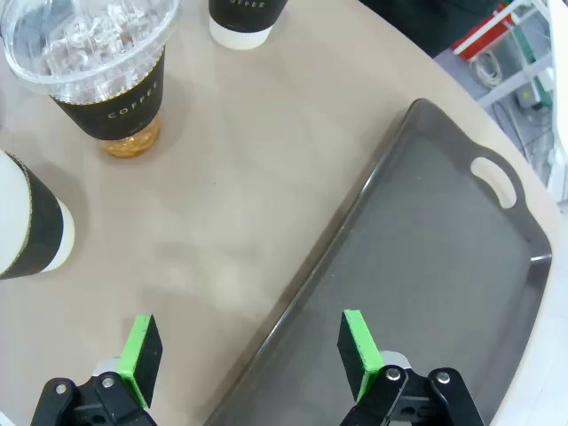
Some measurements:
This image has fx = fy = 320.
Relative to the camera, point (409, 58) sits at a depth of 28.5 centimetres.
The camera sees point (310, 185) at a depth of 26.5 centimetres.
The depth of point (235, 228) is 26.0 centimetres.
Seen from the camera, point (443, 192) lies at a depth of 26.0 centimetres.
From the viewpoint of this photo, point (369, 212) is 25.6 centimetres away.
